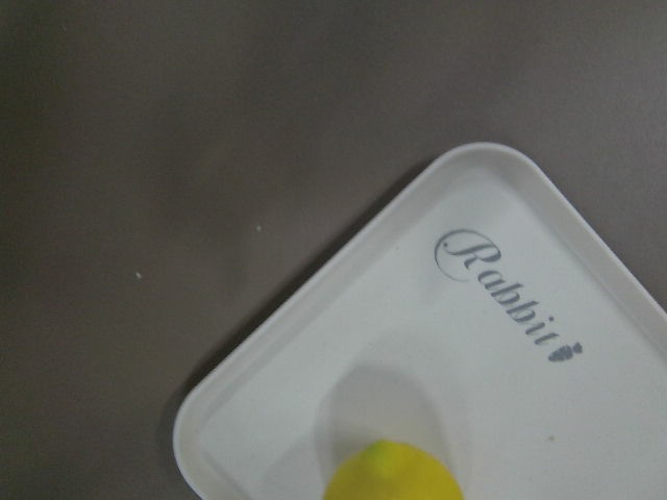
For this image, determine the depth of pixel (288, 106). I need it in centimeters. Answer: approximately 23cm
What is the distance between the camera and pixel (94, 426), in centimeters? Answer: approximately 24cm
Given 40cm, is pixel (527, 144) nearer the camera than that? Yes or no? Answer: yes
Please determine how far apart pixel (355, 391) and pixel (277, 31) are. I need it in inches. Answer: approximately 7in
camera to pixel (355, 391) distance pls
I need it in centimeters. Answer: approximately 24cm
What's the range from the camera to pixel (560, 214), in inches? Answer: approximately 9in
